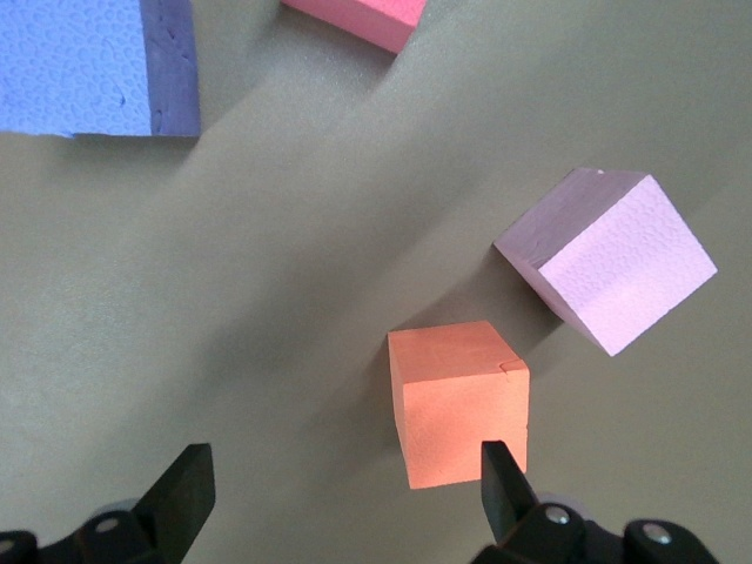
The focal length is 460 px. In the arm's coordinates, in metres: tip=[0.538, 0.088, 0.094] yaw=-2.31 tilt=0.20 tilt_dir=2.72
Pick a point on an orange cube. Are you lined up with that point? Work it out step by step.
Orange cube: at (461, 400)
Going straight down, the gripper lands at: (346, 336)
Error right in the picture ≈ 0.051 m
Error up in the picture ≈ -0.007 m
Picture right, in the arm's axes = (cos(yaw), sin(yaw)) = (cos(-2.31), sin(-2.31)) = (-0.674, -0.739)
Picture up, in the arm's axes = (-sin(yaw), cos(yaw)) = (0.739, -0.674)
Move = error right × picture right + error up × picture up = 0.051 × (-0.674, -0.739) + (-0.007) × (0.739, -0.674) = (-0.040, -0.033) m
New position = tip + move = (0.538, 0.088) + (-0.040, -0.033) = (0.498, 0.055) m
Distance to move = √((-0.040)² + (-0.033)²) = 0.052 m
Lined up (within 0.02 m)? 0.052 ≥ 0.02, so no
